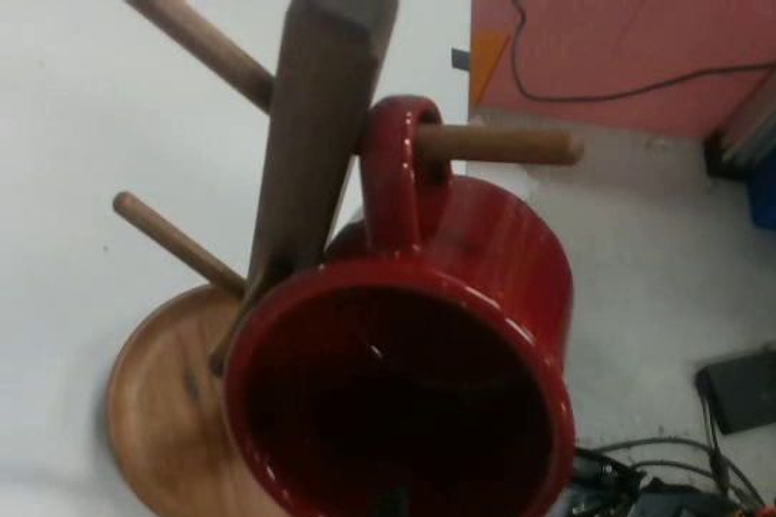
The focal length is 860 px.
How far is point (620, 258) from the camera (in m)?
1.304
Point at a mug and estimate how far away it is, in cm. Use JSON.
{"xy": [398, 365], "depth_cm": 33.3}
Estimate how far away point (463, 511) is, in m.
0.275
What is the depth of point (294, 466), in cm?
27.1
